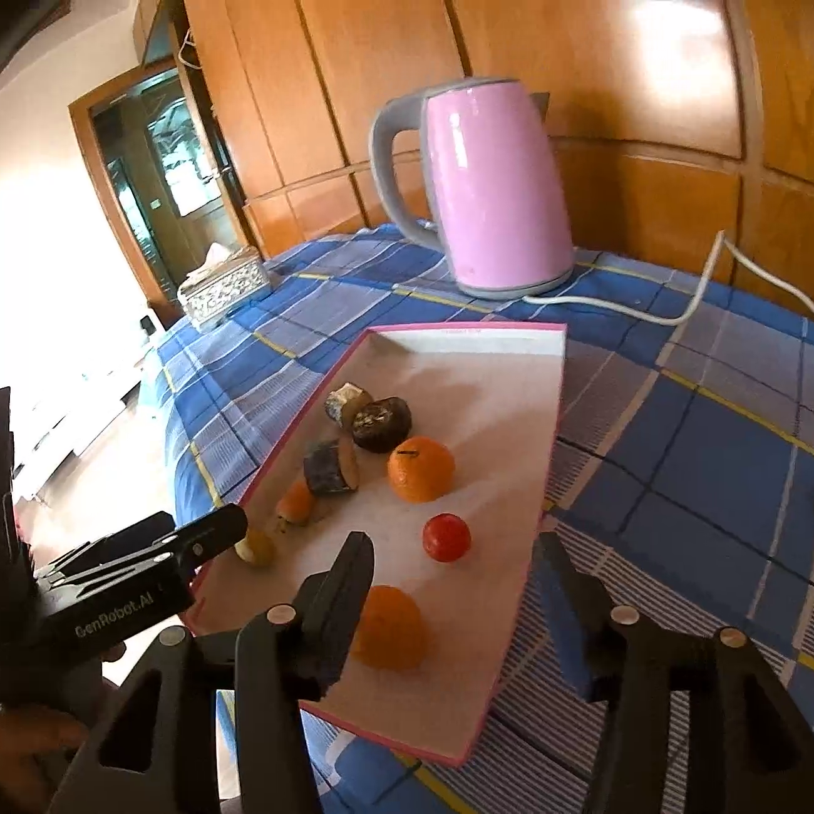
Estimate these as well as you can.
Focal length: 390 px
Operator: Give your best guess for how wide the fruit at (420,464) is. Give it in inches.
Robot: Approx. 1.5 in.
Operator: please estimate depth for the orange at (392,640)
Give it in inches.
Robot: Approx. 5.8 in.
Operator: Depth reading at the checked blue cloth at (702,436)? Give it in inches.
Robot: Approx. 8.9 in.
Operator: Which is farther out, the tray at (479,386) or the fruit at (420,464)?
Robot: The tray.
